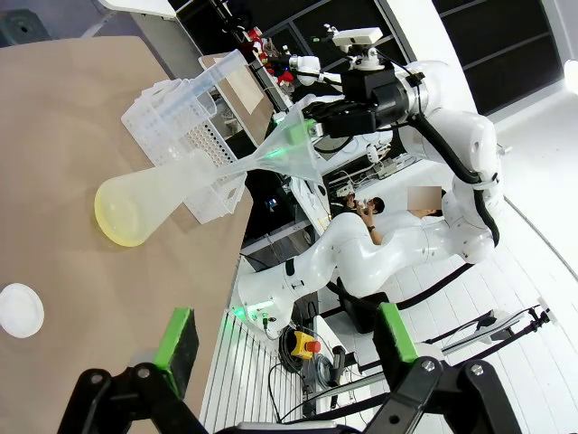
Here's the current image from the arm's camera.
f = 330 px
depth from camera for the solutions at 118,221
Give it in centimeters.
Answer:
40.8
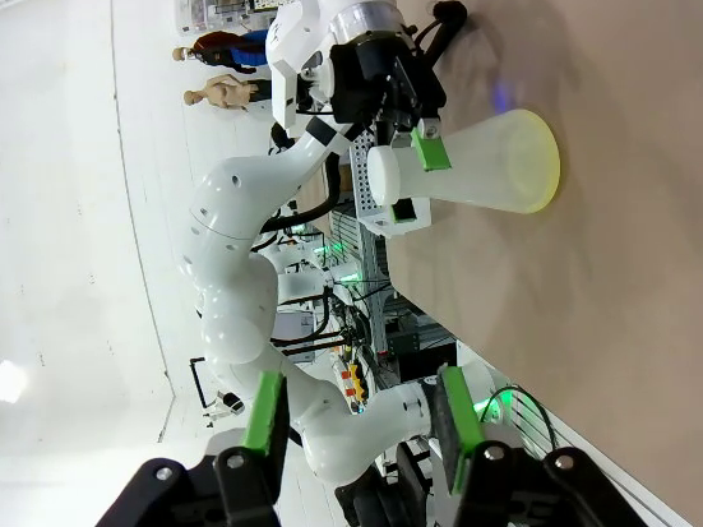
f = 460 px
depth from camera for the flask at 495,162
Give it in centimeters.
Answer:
41.0
